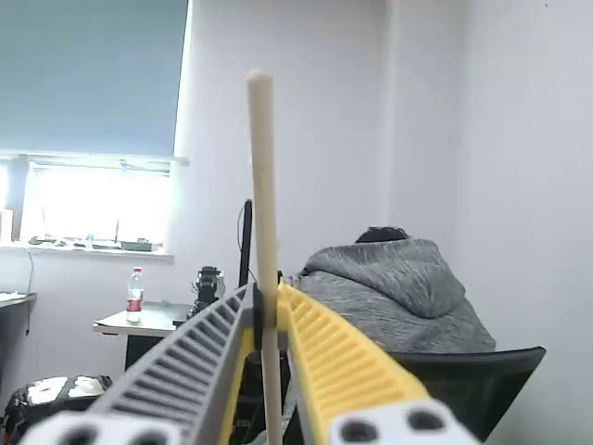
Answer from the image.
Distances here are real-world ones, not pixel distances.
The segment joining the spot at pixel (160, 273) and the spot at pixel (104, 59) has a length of 1.14 meters.
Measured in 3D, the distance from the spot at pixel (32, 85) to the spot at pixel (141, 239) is 0.96 meters.
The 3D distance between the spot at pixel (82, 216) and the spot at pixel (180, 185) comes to 0.55 meters.
